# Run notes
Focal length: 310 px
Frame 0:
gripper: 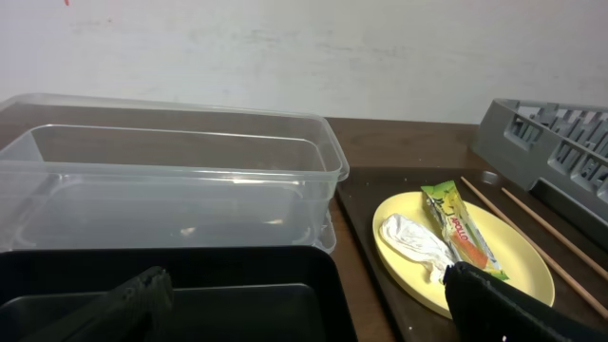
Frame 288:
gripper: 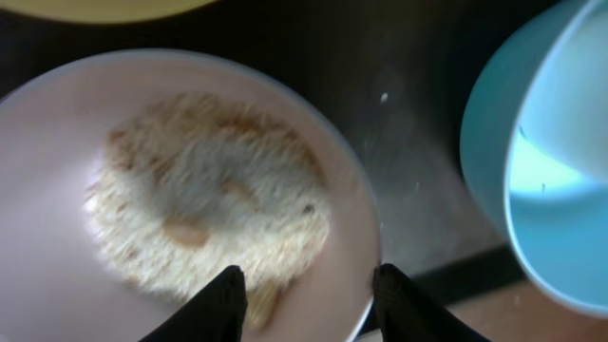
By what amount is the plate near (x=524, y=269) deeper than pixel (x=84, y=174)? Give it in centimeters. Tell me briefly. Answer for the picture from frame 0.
I'd say 10.3 cm.

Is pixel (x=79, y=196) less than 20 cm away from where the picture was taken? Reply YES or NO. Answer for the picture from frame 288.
YES

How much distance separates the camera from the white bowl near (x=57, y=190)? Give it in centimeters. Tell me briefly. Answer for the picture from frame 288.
About 10.6 cm from the camera.

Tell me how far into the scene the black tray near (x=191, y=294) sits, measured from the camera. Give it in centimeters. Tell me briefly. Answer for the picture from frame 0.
Roughly 26.0 cm from the viewpoint.

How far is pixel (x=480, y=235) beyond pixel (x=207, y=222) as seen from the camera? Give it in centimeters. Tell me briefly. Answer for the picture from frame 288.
Looks like 2.9 cm.

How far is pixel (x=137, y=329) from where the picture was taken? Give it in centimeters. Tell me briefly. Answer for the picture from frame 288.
12.3 cm.

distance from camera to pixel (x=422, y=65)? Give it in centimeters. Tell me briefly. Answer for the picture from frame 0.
62.1 cm.

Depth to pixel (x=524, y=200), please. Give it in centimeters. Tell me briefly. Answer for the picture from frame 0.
Maybe 46.4 cm.

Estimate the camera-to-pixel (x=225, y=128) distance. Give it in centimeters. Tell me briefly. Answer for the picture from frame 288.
Around 11.1 cm.

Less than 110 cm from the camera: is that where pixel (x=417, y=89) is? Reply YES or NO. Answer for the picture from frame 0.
YES

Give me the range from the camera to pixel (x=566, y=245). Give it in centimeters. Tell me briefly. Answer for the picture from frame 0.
Around 38.5 cm.

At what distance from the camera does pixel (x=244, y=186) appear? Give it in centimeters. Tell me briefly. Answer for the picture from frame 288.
About 11.6 cm from the camera.

